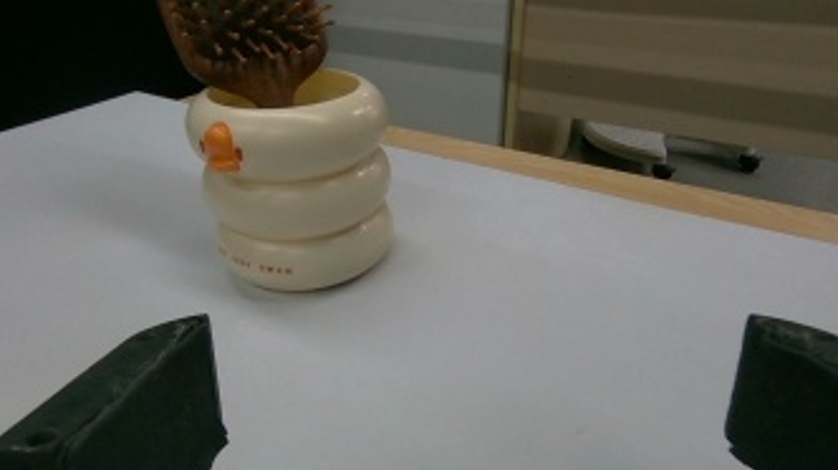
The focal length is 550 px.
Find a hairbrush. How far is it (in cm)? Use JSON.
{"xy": [251, 41], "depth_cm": 27.4}
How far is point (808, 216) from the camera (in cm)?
40.6
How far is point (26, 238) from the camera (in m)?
0.359
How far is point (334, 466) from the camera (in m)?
0.213
